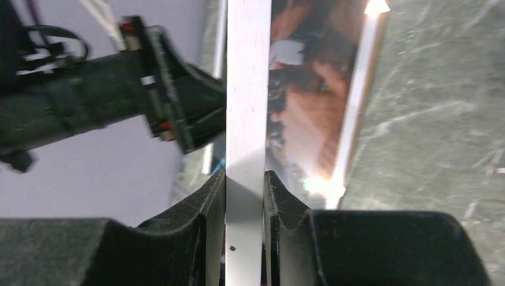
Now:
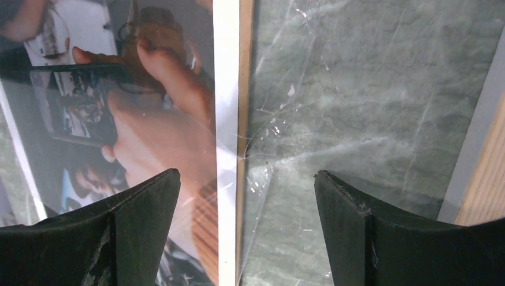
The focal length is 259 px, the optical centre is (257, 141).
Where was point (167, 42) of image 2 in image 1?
[332, 58]
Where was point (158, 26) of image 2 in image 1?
[329, 51]
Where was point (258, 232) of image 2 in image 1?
[362, 159]
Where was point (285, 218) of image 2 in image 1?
[380, 148]
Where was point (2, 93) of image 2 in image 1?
hidden
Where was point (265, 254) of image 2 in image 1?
[364, 173]
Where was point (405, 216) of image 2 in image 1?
on the gripper
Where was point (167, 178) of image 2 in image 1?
on the gripper
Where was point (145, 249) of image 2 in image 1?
on the gripper
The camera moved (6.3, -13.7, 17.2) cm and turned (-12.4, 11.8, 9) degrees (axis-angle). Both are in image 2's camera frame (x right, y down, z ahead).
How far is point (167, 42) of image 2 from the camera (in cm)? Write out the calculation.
In image 1: (332, 58)
Lens distortion: small
With the camera's turn undone = (332, 58) rotated by (12.4, -11.8, -9) degrees = (262, -13)
Parallax in x = 262 - 167 = 95 px
Pixels from centre = 262 - 257 = 5 px
Depth = (focal length * move right - pixels from centre * move ahead) / parallax = (259 * 6.3 - 5 * 17.2) / 95 = (1631.7 - 86) / 95 = 1545.7 / 95 = 16.3 cm
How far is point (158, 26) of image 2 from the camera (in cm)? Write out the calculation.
In image 1: (329, 51)
Lens distortion: small
With the camera's turn undone = (329, 51) rotated by (12.4, -11.8, -9) degrees = (258, -21)
Parallax in x = 258 - 158 = 100 px
Pixels from centre = 258 - 257 = 1 px
Depth = (focal length * move right - pixels from centre * move ahead) / parallax = (259 * 6.3 - 1 * 17.2) / 100 = (1631.7 - 17.2) / 100 = 1614.5 / 100 = 16.1 cm
